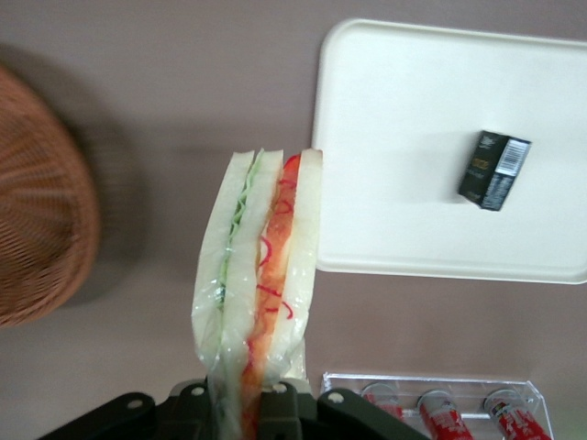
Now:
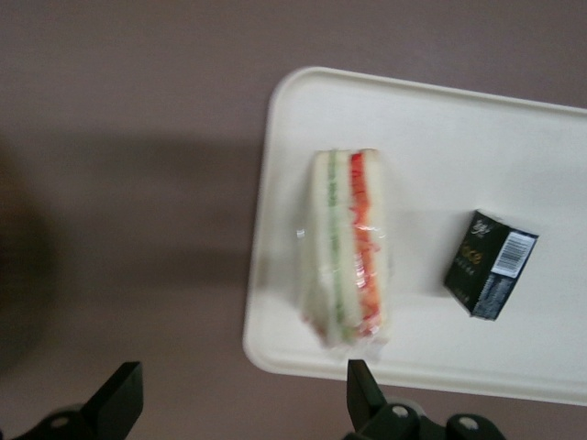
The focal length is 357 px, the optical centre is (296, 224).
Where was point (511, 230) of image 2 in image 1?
[510, 138]
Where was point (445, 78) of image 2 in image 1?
[457, 22]
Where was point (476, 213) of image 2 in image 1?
[483, 132]
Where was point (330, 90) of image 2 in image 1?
[367, 38]
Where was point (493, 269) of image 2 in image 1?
[497, 170]
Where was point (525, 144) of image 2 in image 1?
[520, 73]
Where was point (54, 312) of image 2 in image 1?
[152, 234]
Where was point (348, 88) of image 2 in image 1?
[381, 35]
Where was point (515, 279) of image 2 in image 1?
[514, 177]
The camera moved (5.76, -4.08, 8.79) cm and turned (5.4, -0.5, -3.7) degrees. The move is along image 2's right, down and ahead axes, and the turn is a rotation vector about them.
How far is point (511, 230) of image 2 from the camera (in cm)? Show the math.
Same point in image 1: (510, 138)
Lens distortion: small
Corrected for the turn = (510, 138) rotated by (-5.4, 0.5, 3.7) degrees = (515, 186)
Disparity in y = 186 - 230 = -44 px
Pixels from centre = 186 - 224 = -38 px
Depth = (focal length · move down - pixels from centre · move ahead) / disparity = (357 · (-4.08) - (-38) · 8.79) / (-44) = (-1456.56 - (-334.02)) / (-44) = -1122.54 / (-44) = 25.5 cm
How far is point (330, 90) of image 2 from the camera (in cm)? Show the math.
Same point in image 1: (367, 38)
Lens distortion: small
Corrected for the turn = (367, 38) rotated by (-5.4, 0.5, 3.7) degrees = (378, 83)
Disparity in x = 378 - 330 = 48 px
Pixels from centre = 378 - 296 = 82 px
Depth = (focal length · move right - pixels from centre · move ahead) / disparity = (357 · 5.76 - 82 · 8.79) / 48 = (2056.32 - 720.78) / 48 = 1335.54 / 48 = 27.8 cm
